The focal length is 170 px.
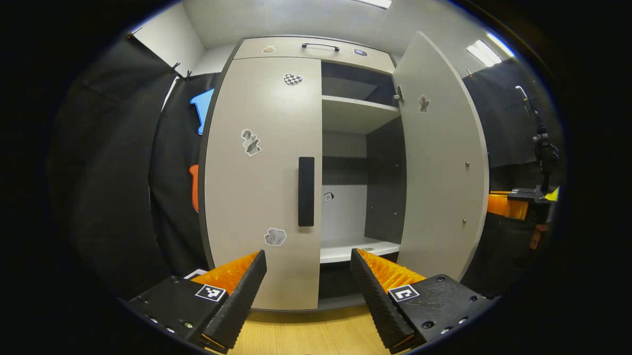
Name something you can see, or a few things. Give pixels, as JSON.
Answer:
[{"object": "handle", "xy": [320, 45]}, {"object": "floor", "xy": [305, 336]}]

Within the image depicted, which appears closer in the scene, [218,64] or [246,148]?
[246,148]

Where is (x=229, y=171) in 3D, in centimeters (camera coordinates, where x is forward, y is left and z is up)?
(30.6, 17.1, 1.4)

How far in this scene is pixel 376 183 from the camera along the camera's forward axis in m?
0.602

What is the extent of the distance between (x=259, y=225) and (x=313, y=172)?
160mm

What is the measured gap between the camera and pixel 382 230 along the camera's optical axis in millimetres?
543

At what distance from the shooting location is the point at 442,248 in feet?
0.836

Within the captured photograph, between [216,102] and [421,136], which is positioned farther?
[421,136]

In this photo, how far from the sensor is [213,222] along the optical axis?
0.294 meters

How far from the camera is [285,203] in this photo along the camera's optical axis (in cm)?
32.6

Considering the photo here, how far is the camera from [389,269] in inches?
3.93

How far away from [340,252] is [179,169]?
0.780 m

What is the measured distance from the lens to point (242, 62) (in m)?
0.317

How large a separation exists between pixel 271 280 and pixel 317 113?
0.438 meters

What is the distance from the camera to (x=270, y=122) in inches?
12.85

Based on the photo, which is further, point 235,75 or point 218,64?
point 218,64

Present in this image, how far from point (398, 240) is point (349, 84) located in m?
0.599

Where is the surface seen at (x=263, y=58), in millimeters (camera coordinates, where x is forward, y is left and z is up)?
(329, 137, 358)
